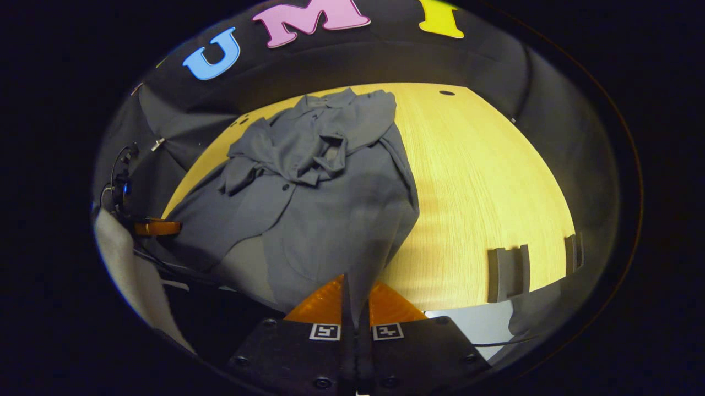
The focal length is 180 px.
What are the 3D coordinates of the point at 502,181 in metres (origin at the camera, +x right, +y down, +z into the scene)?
(0.221, -0.036, 0.193)

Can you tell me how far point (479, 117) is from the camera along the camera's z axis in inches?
11.94

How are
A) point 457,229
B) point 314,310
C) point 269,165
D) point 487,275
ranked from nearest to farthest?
1. point 314,310
2. point 487,275
3. point 457,229
4. point 269,165

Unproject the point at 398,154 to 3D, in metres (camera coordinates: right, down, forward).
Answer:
(0.061, -0.074, 0.226)

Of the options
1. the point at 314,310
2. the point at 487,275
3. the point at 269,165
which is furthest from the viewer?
the point at 269,165

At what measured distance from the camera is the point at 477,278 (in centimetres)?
13.2

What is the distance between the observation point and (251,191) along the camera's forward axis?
0.232 meters

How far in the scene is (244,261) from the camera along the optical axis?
6.73 inches

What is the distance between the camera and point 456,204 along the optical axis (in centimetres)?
19.0

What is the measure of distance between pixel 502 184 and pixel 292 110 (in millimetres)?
461

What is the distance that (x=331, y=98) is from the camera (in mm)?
385

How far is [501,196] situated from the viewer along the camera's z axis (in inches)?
7.10

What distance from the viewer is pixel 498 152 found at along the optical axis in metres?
0.227

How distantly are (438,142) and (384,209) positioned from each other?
0.631 ft

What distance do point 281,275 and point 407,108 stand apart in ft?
1.476

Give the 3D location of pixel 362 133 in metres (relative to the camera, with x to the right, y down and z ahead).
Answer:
(0.014, -0.122, 0.258)

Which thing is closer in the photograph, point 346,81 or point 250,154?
point 250,154

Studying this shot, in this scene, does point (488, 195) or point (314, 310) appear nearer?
point (314, 310)

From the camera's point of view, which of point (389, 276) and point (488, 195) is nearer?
point (389, 276)

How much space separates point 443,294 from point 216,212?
335mm

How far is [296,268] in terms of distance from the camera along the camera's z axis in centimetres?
16.0

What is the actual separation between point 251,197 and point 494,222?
325mm

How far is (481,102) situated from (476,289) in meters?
0.594
